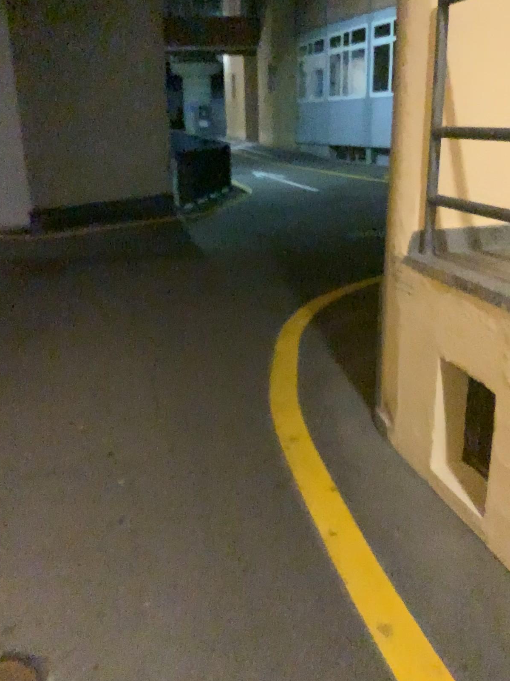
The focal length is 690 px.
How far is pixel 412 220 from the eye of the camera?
2.85 meters

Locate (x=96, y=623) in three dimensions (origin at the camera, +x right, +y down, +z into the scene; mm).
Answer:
(-482, 858, 2069)

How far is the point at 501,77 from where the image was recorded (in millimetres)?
2738

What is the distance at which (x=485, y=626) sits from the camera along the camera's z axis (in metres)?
2.02

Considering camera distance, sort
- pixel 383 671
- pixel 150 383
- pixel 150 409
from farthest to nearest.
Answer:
pixel 150 383, pixel 150 409, pixel 383 671

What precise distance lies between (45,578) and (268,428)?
1.37m

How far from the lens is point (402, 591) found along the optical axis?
2.18 m

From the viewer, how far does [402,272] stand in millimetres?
2891

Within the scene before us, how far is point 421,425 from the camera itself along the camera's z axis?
2923mm

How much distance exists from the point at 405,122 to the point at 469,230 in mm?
507

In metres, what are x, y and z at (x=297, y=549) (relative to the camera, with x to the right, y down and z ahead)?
(0.15, 0.74, 2.41)

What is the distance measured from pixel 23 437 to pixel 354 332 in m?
2.32

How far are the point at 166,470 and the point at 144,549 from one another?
580 millimetres

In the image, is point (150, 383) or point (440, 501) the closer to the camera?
point (440, 501)

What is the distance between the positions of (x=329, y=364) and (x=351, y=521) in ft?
5.38

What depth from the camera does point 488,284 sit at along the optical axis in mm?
2286

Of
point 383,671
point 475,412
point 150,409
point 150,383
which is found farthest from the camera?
point 150,383

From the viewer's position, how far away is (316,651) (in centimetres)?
194

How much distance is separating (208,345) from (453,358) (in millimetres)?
2239

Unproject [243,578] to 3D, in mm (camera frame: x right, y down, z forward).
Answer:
(-40, 790, 2268)

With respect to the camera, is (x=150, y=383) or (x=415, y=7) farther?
(x=150, y=383)

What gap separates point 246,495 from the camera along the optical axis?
9.07 feet
